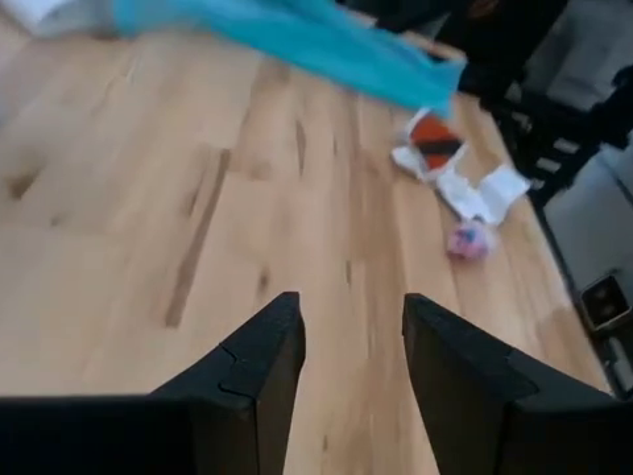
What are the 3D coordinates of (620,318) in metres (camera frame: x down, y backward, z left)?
(0.072, -0.373, -0.269)

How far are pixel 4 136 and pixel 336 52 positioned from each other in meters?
0.401

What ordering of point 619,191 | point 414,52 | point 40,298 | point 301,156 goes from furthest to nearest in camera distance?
point 619,191 > point 414,52 > point 301,156 > point 40,298

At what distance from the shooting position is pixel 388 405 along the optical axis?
0.948ft

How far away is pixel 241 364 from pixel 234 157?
35.8 centimetres

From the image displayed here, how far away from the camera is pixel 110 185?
13.22 inches

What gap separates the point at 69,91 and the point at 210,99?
13.2 centimetres

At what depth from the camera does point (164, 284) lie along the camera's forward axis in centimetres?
29.4

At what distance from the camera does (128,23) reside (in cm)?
48.3

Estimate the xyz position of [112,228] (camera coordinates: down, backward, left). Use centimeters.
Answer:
(-0.6, -31.0, 14.8)

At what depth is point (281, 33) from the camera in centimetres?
56.4

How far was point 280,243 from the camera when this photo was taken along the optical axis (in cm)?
35.4

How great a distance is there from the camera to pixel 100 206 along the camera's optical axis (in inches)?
12.58

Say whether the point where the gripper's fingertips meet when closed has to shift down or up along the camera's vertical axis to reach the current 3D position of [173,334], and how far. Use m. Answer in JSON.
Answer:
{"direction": "down", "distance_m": 0.042}

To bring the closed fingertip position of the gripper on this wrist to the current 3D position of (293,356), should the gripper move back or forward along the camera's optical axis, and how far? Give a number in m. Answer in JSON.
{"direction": "back", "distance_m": 0.021}

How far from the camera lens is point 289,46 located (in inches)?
22.36

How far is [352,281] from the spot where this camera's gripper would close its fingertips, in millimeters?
244

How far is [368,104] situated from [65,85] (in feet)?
1.140

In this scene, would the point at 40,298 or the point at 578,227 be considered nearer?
the point at 40,298

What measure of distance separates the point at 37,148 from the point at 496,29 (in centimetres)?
63.9

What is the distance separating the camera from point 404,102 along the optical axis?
58.5 cm

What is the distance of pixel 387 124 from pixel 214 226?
0.297 meters

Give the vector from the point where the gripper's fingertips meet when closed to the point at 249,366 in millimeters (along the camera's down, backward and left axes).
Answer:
(0, 42, 21)

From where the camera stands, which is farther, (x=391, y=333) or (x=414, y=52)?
(x=414, y=52)

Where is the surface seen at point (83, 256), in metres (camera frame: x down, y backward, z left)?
(0.013, -0.288, 0.157)

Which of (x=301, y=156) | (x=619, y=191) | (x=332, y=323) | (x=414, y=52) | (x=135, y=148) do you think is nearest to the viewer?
(x=332, y=323)

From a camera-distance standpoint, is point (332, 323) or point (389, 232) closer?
point (332, 323)
